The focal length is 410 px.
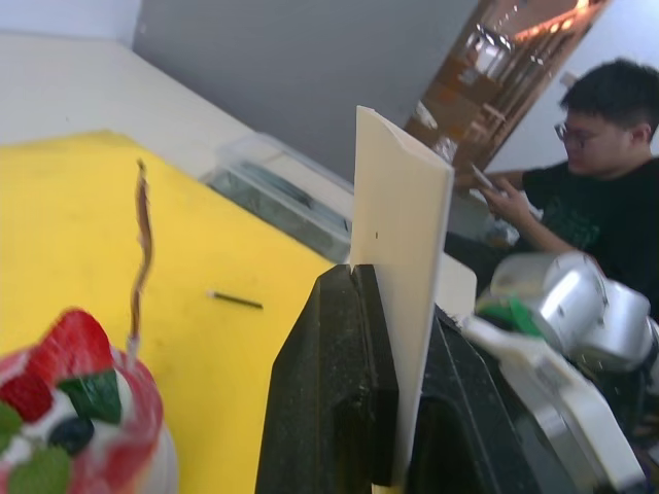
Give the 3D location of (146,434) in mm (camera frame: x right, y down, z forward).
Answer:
(-81, 82, 177)

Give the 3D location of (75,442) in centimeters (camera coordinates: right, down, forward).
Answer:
(-9.6, 7.3, 15.1)

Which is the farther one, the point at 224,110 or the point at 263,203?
the point at 224,110

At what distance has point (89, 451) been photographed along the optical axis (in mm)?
154

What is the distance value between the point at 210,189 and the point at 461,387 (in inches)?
18.09

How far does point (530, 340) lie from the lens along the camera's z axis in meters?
0.21

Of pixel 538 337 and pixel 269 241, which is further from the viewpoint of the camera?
pixel 269 241

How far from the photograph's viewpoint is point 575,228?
37.89 inches

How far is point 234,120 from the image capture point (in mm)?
735

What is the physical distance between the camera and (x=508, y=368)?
196mm

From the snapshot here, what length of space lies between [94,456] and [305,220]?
0.34 meters

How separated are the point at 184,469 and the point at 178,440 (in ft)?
0.06

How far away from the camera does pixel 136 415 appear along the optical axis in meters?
0.17

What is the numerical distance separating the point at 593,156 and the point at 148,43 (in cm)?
100.4

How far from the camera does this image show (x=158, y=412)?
0.19 metres

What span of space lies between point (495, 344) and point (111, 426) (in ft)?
0.59

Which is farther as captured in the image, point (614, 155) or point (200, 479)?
point (614, 155)

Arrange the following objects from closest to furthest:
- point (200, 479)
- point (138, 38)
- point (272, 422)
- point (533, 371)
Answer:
point (272, 422), point (533, 371), point (200, 479), point (138, 38)

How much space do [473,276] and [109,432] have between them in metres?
0.64

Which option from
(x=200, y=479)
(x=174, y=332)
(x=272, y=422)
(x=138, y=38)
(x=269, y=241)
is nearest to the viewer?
(x=272, y=422)

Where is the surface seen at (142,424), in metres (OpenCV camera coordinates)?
(-0.082, 0.078, 0.176)

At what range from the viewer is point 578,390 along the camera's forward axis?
16.6cm

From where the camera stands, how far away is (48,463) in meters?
0.14
